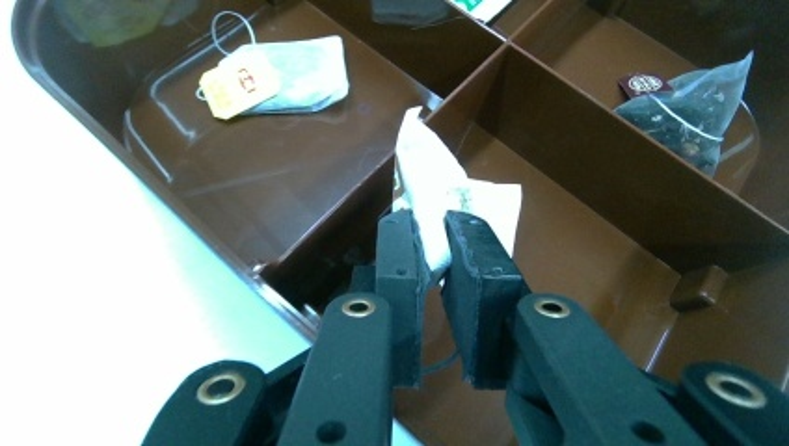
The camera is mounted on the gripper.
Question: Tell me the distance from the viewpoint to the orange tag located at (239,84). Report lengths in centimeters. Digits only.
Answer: 17.8

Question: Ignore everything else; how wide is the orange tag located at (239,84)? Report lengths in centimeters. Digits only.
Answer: 3.1

